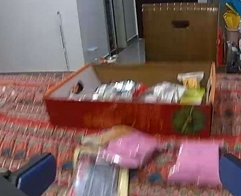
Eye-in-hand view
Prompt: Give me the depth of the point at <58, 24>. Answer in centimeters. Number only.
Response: 298.9

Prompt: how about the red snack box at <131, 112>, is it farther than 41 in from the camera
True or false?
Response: False

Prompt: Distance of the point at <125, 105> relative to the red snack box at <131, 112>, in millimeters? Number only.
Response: 15

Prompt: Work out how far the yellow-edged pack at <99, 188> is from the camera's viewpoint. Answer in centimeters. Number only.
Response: 33.6

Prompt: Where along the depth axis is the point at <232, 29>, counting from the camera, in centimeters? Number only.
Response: 240.6

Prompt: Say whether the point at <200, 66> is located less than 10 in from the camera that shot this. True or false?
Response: False

